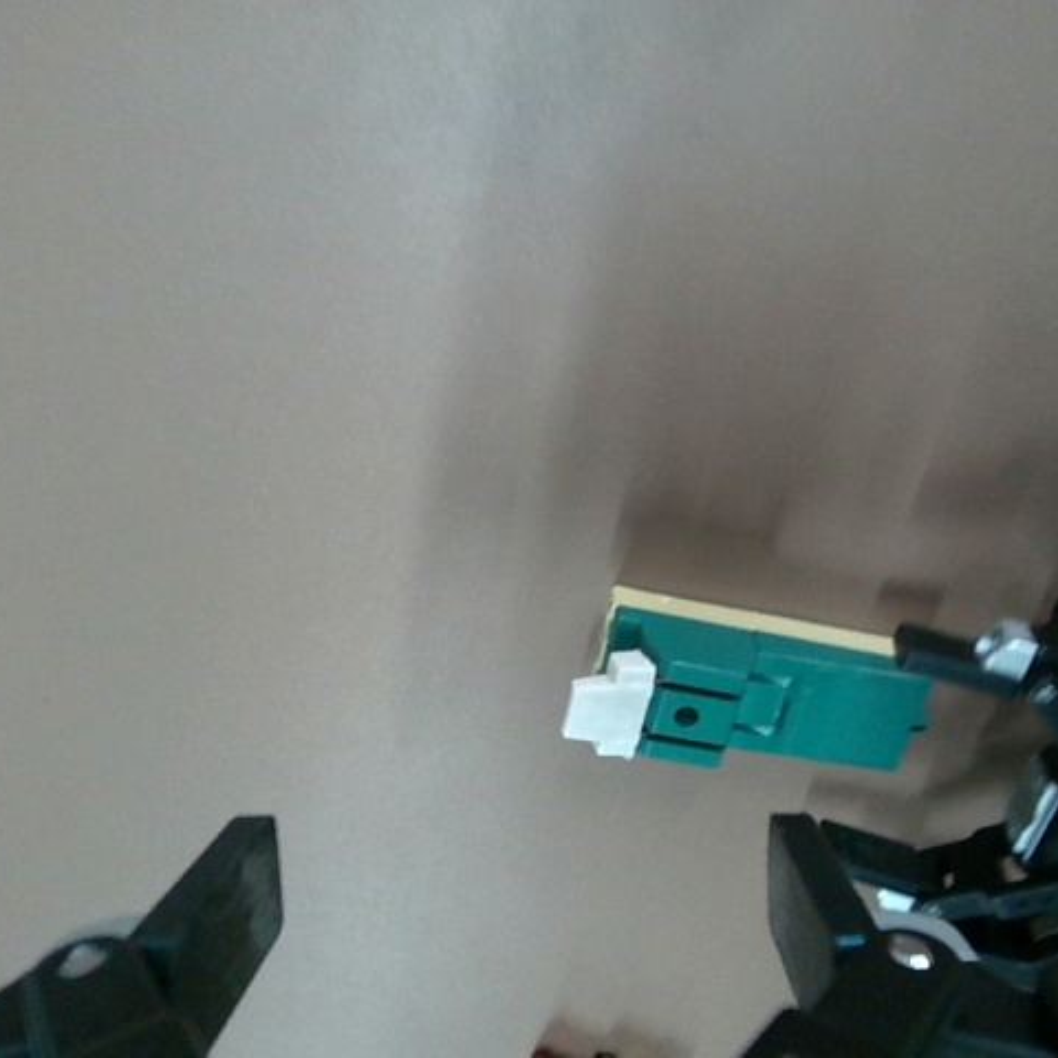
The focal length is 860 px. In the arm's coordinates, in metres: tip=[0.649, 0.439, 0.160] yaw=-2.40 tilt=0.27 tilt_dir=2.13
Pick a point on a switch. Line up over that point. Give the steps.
Switch: at (750, 697)
Going straight down, the gripper lands at: (563, 528)
Error right in the image ≈ 0.067 m
Error up in the image ≈ -0.052 m
Image right, in the arm's axes = (cos(yaw), sin(yaw)) = (cos(-2.40), sin(-2.40)) = (-0.737, -0.675)
Image up, in the arm's axes = (-sin(yaw), cos(yaw)) = (0.675, -0.737)
Move = error right × image right + error up × image up = 0.067 × (-0.737, -0.675) + (-0.052) × (0.675, -0.737) = (-0.084, -0.007) m
Target = tip + move = (0.649, 0.439) + (-0.084, -0.007) = (0.565, 0.432) m
Distance to move = √((-0.084)² + (-0.007)²) = 0.084 m
Lined up before the move (within 0.02 m)? 0.084 ≥ 0.02, so no
